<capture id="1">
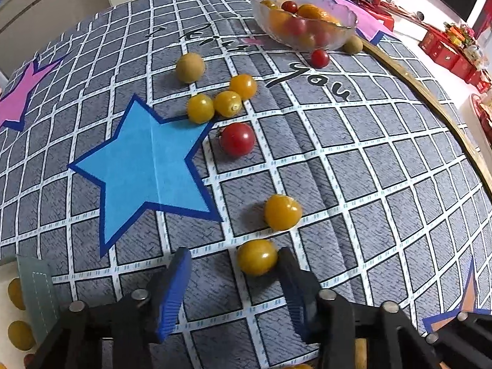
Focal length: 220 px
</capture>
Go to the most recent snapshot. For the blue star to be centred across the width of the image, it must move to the right.
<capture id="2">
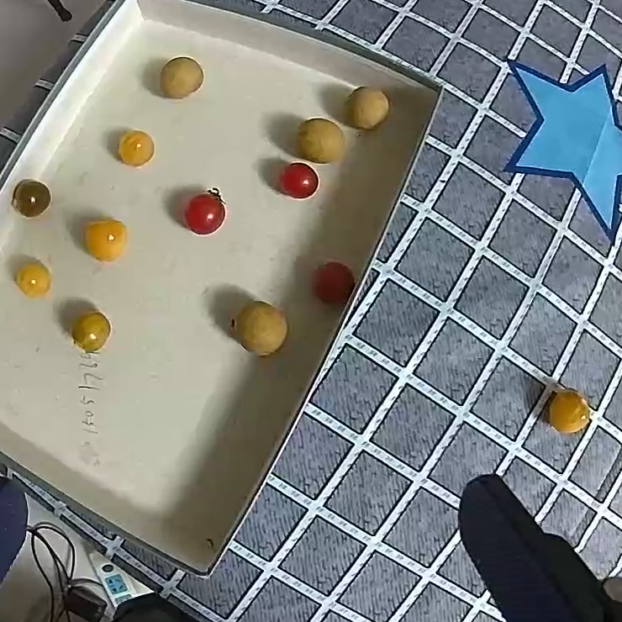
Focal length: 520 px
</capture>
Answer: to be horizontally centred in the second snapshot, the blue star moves left.
